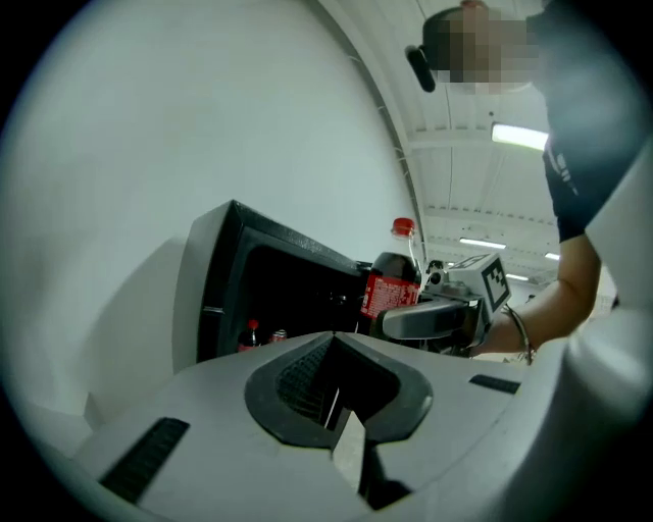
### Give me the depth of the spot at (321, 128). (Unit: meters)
Looks like 0.697 meters.

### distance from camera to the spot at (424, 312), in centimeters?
It's 12.5 centimeters away.

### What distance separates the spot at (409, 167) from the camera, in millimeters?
Somewhere near 1753 millimeters.

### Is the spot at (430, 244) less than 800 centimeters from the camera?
Yes

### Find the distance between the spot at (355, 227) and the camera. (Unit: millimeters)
That's 1084 millimeters.

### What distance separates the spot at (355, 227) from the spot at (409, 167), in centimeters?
Somewhere around 151.6 centimeters.

